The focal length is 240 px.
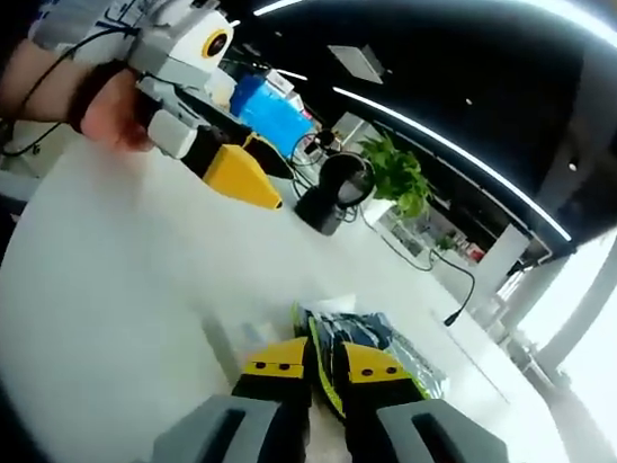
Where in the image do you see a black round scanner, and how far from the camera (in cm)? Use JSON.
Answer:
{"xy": [324, 189], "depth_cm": 36.9}

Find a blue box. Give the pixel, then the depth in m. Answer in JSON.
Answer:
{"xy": [271, 115], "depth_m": 0.565}

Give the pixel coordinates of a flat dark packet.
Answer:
(381,339)

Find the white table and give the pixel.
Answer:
[107,286]

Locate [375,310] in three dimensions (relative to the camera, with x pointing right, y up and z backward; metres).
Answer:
(0.081, -0.098, -0.276)

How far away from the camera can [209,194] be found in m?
0.240

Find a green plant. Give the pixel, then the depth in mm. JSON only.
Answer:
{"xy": [395, 168], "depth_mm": 771}

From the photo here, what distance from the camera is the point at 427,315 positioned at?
1.283 feet

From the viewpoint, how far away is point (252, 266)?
194mm

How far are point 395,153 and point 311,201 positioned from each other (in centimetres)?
55.2

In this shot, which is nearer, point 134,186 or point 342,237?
point 134,186

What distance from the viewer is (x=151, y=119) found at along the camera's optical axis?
10.9cm

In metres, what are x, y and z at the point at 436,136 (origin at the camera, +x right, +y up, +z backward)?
(2.286, 1.734, -3.647)

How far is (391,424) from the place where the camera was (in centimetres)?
4.7

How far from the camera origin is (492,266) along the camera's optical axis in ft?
13.183

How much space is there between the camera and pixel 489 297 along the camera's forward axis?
0.838 meters

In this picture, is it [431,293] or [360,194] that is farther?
[431,293]

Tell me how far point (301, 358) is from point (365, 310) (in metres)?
0.188

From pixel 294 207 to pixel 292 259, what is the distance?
0.168m

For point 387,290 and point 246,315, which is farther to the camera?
point 387,290

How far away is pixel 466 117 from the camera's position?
260.8 cm

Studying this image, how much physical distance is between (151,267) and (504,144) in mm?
3751
